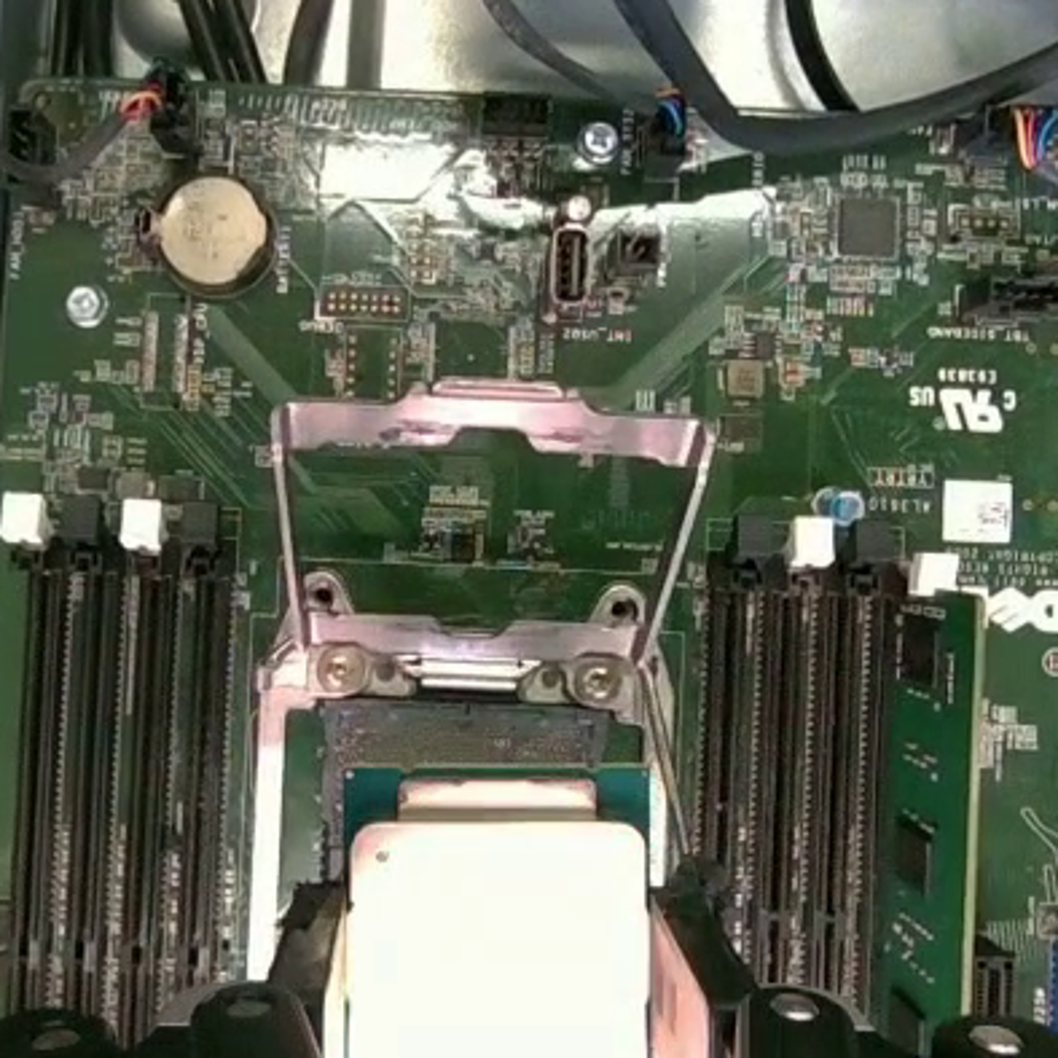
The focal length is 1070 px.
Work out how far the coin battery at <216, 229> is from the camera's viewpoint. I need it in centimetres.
I'd say 19.6 centimetres.
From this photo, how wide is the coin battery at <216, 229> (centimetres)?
Approximately 2.2 centimetres.
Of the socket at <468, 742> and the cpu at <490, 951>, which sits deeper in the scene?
The socket lies farther out.
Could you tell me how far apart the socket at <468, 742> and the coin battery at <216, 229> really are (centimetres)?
About 10.5 centimetres apart.
